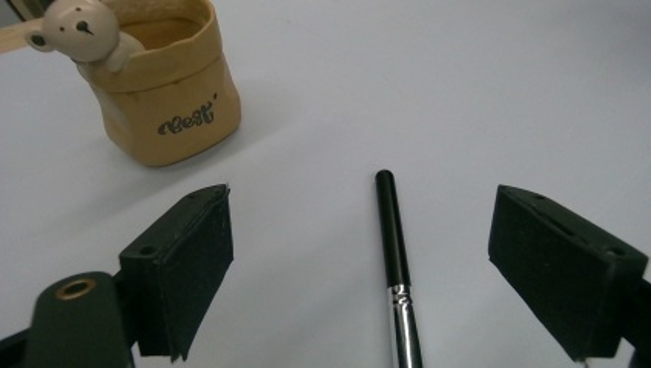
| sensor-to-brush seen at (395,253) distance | 17.3 cm |
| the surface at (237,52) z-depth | 29.3 cm |
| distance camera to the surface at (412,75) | 27.4 cm |
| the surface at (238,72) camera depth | 27.6 cm |
